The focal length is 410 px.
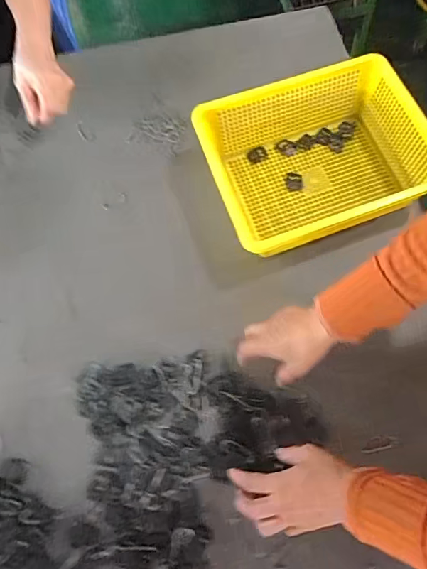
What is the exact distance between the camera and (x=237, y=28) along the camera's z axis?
2.475 feet

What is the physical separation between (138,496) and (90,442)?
0.091 m

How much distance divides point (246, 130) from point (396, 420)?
0.467 metres

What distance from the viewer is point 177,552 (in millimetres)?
482

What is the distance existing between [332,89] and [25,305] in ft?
1.816

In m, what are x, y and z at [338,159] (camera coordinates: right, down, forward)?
(0.206, -0.205, 0.631)

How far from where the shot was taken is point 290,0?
4.304ft

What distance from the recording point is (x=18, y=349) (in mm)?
603

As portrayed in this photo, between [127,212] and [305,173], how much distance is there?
288 mm

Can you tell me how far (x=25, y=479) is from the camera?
544mm

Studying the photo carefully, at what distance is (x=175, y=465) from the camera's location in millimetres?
515

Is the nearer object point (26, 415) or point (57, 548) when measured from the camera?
point (57, 548)

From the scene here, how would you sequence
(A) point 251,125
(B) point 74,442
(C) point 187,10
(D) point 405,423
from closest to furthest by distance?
(D) point 405,423, (B) point 74,442, (A) point 251,125, (C) point 187,10

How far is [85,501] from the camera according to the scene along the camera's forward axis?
0.524 m

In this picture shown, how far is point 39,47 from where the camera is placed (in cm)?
65.5

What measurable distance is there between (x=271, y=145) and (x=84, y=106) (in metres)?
0.338

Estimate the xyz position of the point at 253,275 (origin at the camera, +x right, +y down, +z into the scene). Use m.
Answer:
(0.062, -0.015, 0.582)

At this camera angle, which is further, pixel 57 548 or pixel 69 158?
pixel 69 158

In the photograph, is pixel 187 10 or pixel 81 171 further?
pixel 187 10

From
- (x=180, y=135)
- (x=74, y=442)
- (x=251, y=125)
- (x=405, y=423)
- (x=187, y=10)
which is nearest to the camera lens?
(x=405, y=423)

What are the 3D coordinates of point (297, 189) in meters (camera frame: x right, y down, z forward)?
(0.134, -0.151, 0.620)

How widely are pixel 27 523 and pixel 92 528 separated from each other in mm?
76

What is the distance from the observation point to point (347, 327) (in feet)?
1.311
